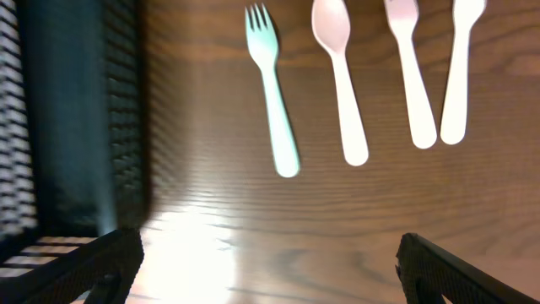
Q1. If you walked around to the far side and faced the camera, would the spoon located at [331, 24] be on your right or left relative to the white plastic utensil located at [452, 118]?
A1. right

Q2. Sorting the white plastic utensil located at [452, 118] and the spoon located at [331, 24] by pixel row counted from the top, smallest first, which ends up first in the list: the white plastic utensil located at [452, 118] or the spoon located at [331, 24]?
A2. the spoon

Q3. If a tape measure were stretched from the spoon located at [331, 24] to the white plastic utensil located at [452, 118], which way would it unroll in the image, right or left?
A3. right

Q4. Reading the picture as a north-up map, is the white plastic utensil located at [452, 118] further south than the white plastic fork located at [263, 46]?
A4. yes

